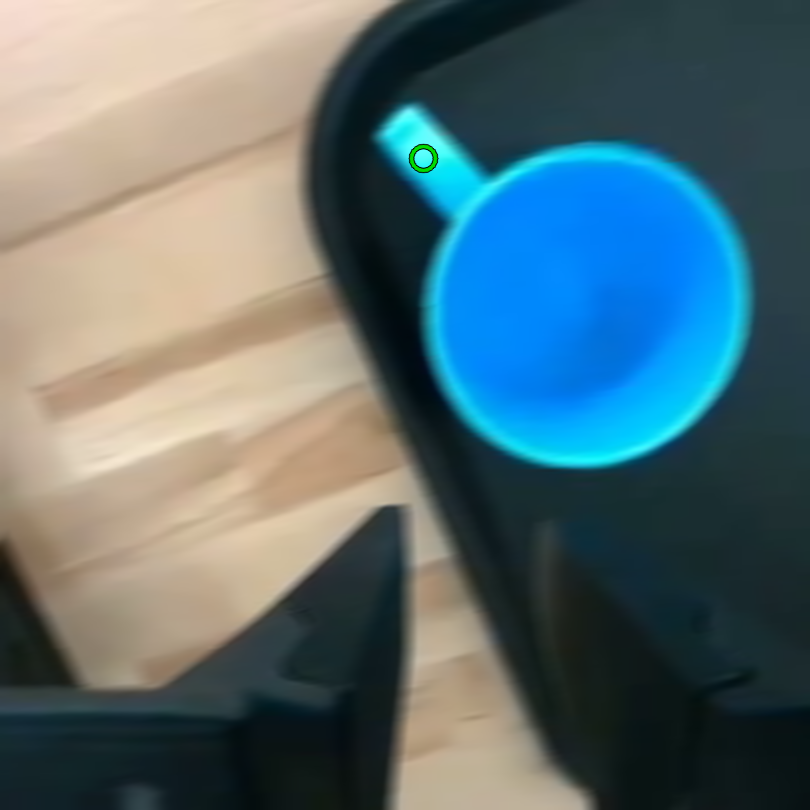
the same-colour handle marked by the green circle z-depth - 8 inches
